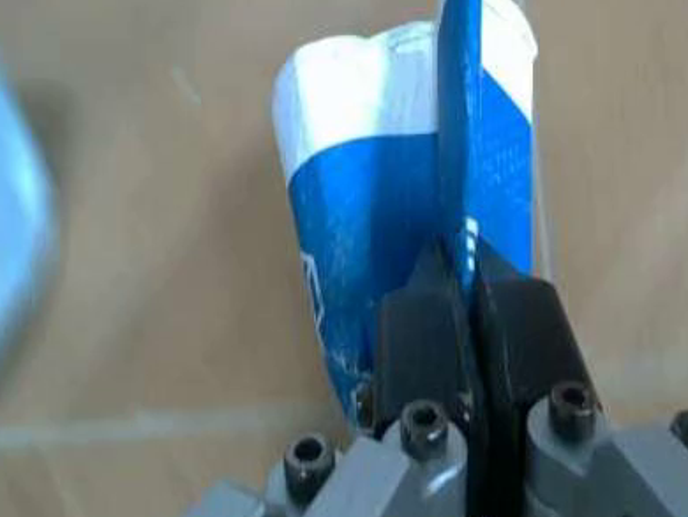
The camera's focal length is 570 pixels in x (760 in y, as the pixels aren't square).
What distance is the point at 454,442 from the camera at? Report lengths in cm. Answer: about 8.9 cm
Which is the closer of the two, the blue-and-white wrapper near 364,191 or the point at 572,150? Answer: the blue-and-white wrapper near 364,191
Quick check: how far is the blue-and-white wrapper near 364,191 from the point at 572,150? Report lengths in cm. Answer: about 13.4 cm
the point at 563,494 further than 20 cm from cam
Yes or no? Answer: no
